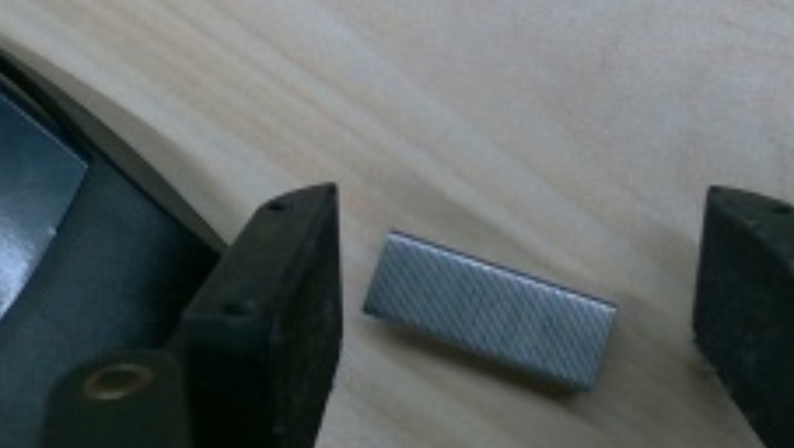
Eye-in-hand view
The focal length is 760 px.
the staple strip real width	1.2 centimeters.
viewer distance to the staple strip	10.6 centimeters.
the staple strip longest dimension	3.3 centimeters.
